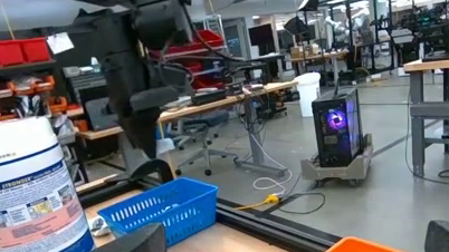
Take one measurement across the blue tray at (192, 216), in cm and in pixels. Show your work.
Actual size ≈ 15.3 cm
Edges: (115, 236), (216, 194)
Size in pixels = √((216 - 115)² + (236 - 194)²) = 109 px
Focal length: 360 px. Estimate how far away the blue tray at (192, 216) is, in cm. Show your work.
Distance from the camera = focal length · actual size / size in pixels = 360 · 15.3 / 109 = 50.5 cm
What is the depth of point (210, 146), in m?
4.030
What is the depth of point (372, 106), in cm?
432.1
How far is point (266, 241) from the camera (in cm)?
48.7
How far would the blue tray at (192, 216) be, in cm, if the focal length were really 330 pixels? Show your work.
Distance from the camera = focal length · actual size / size in pixels = 330 · 15.3 / 109 = 46.3 cm
